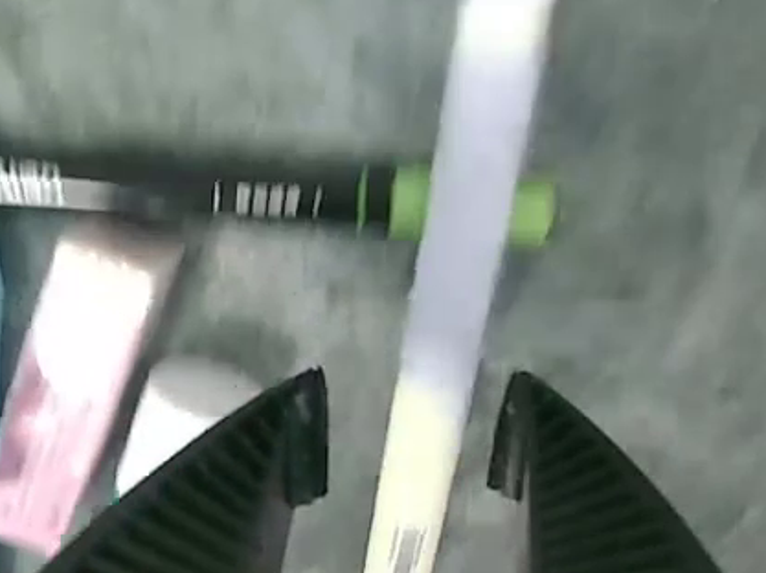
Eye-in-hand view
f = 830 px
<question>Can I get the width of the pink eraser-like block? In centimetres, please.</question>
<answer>I'd say 1.8 cm.</answer>
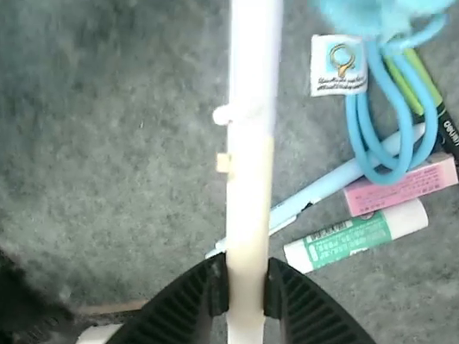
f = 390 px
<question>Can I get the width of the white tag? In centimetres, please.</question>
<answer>I'd say 2.9 cm.</answer>
